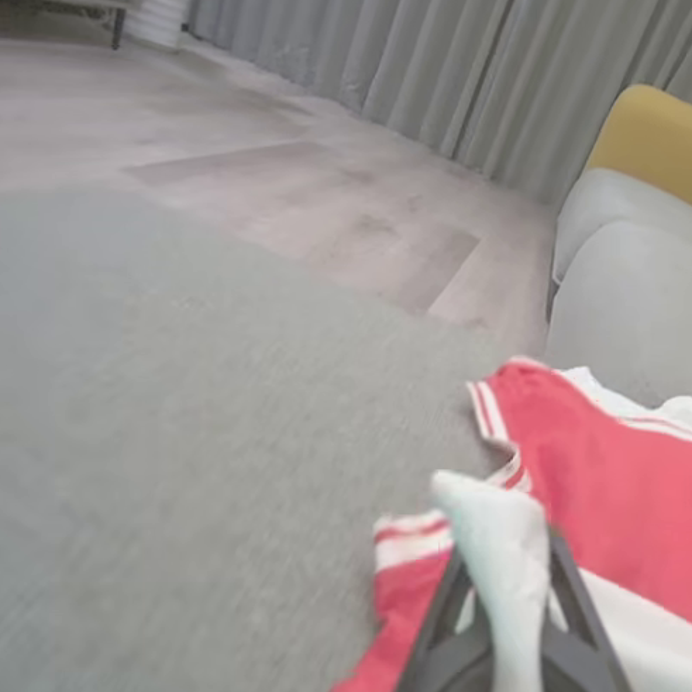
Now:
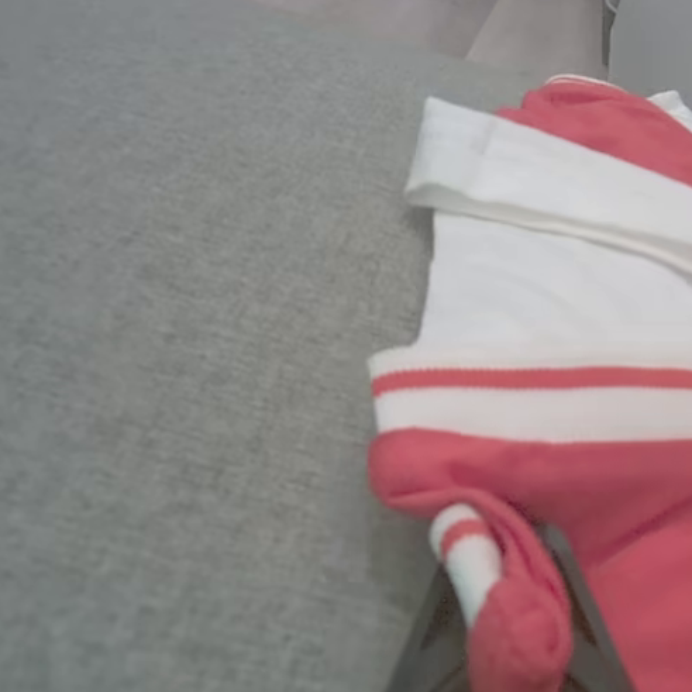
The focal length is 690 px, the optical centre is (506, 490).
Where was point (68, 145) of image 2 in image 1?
[266, 363]
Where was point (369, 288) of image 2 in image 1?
[415, 453]
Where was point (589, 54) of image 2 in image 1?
[535, 311]
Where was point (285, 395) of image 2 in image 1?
[381, 492]
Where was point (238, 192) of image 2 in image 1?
[351, 399]
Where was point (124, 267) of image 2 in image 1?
[305, 426]
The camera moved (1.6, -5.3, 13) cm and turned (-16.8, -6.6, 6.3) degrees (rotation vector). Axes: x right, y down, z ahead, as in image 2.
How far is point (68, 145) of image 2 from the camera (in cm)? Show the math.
In image 1: (266, 363)
Lens distortion: too large to triangulate
Depth ~ 14.6 cm
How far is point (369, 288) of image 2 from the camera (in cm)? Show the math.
In image 1: (415, 453)
Lens distortion: small
Without the rotation = (415, 453) rotated by (16.8, 6.6, -6.3) degrees = (477, 249)
Disparity in x = 477 - 369 = 108 px
Pixels from centre = 477 - 506 = -29 px
Depth = (focal length * move right - pixels from centre * move ahead) / disparity = (690 * 1.6 - (-29) * 13) / 108 = (1104 - (-377)) / 108 = 1481 / 108 = 13.7 cm
